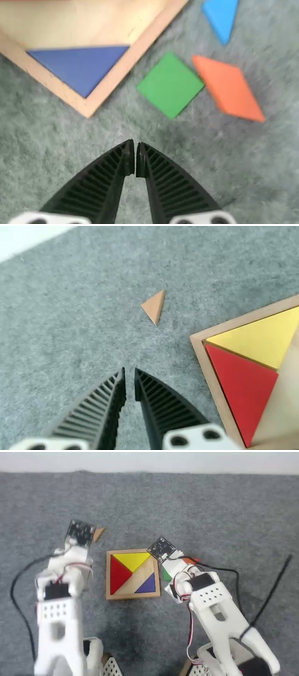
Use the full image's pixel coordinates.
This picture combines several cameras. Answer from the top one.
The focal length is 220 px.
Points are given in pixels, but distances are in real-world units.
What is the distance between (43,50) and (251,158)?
0.176 metres

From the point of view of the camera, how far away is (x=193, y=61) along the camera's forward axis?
0.168 m

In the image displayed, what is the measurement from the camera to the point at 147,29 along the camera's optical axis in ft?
0.507

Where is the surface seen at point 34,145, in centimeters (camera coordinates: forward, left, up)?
(15.9, 8.2, -2.4)

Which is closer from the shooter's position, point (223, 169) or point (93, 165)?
point (93, 165)

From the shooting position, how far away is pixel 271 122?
18.1 cm

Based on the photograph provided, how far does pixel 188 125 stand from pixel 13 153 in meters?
0.128

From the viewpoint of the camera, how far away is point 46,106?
0.158 metres

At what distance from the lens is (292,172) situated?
7.39 inches

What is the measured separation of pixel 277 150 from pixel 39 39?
201 mm

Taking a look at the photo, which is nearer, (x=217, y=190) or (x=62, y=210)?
(x=62, y=210)

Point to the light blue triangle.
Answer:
(221, 11)

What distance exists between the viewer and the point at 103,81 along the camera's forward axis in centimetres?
15.3

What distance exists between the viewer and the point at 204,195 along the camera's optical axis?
88 millimetres

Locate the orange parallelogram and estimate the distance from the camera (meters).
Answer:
[228, 87], 0.162 meters

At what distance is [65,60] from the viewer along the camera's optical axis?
0.149 meters

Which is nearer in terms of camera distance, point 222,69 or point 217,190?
point 222,69

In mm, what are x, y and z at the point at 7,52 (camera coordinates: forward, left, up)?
(146, 92, 39)

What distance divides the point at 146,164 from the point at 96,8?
0.113 metres
